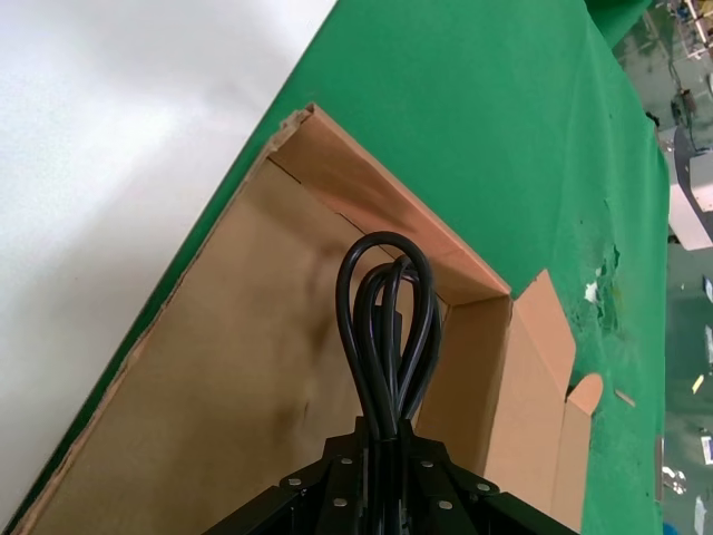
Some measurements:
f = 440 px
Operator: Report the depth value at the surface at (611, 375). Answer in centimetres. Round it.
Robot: approximately 47 cm
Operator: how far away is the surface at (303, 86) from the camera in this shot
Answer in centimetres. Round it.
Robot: approximately 27 cm
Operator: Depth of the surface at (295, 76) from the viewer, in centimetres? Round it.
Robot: approximately 27 cm
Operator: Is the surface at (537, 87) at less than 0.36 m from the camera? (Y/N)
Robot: N
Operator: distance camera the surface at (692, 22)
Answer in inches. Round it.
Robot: approximately 175 in
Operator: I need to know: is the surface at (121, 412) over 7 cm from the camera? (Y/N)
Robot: Y
